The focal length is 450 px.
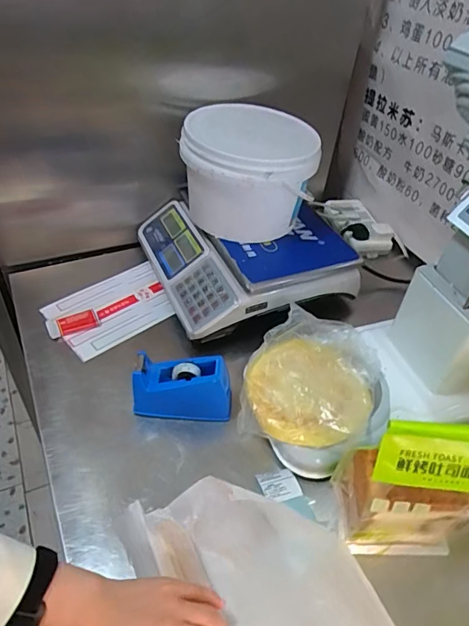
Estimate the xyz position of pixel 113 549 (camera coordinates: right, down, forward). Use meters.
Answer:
(-0.143, 0.279, 0.533)

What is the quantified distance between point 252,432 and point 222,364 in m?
0.104

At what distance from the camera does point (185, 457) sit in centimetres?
62.7

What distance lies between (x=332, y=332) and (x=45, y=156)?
0.905 metres

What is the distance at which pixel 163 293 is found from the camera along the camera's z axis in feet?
2.797

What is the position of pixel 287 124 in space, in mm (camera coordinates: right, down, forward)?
(90, -319, 763)

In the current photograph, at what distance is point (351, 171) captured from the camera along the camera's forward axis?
3.601 ft

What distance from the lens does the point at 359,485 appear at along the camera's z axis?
20.55 inches

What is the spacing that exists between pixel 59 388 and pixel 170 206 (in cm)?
42.5

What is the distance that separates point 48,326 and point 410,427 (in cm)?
59.2

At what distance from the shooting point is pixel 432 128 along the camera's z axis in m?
0.863

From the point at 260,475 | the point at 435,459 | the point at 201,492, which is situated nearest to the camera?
the point at 435,459

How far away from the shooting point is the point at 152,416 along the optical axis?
66.3cm

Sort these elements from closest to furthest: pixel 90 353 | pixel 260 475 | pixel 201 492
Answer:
pixel 201 492, pixel 260 475, pixel 90 353

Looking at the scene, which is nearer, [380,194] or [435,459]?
[435,459]

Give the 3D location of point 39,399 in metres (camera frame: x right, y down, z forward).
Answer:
(-0.291, 0.129, 0.675)

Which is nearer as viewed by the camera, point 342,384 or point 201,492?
point 201,492

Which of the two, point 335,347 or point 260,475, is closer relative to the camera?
point 260,475

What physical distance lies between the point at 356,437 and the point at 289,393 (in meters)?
0.107

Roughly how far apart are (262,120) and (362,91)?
33.2 cm

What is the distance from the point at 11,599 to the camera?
1.191 ft

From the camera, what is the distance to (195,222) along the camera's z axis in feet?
2.702

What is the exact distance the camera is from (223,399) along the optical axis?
641 mm
